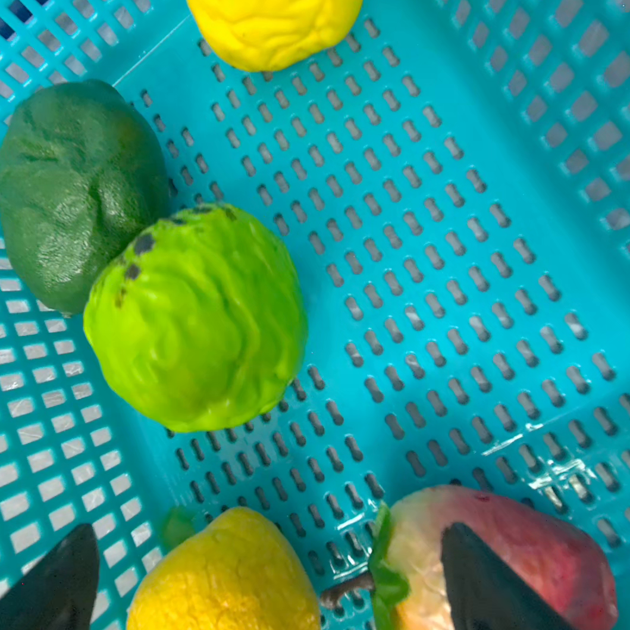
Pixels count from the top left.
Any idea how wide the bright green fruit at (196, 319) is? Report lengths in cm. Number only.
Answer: 7.0
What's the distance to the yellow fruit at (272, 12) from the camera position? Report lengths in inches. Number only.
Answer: 5.3
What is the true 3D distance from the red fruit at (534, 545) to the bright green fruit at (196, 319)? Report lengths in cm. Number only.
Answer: 11.2
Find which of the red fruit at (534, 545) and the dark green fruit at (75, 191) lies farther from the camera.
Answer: dark green fruit
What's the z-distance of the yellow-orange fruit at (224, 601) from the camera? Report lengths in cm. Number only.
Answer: 11.8
